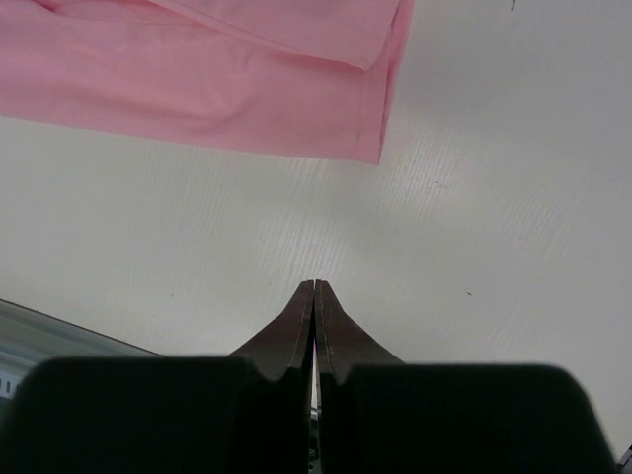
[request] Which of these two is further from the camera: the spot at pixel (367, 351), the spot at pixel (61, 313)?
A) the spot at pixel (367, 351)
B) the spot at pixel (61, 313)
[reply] B
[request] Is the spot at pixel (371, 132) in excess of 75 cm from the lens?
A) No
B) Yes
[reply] A
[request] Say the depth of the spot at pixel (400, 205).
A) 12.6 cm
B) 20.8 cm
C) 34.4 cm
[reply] C
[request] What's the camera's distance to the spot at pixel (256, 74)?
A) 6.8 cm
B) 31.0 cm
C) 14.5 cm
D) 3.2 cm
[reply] B
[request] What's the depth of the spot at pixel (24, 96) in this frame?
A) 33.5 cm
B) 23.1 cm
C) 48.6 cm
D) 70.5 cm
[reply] A
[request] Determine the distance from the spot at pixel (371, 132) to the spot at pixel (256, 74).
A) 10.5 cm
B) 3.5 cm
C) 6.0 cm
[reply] A
